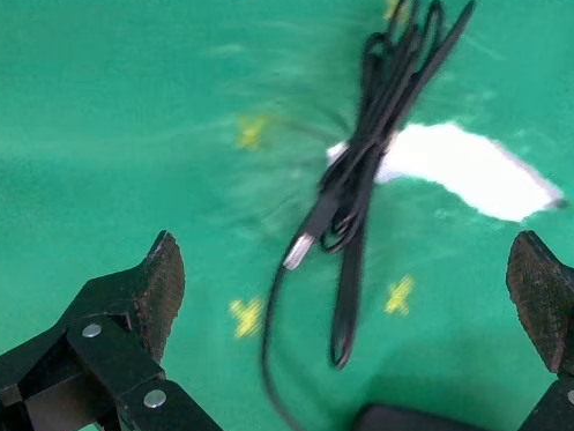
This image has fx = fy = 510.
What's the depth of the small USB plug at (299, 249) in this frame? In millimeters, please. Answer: 222 mm
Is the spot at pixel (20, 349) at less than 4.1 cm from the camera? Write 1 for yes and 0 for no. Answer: 0
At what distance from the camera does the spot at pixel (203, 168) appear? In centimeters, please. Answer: 22.4 cm
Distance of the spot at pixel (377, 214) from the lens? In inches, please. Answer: 9.2 in
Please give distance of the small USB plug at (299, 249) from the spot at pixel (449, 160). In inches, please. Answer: 3.4 in
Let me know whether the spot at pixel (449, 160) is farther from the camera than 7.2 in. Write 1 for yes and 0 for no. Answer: 1
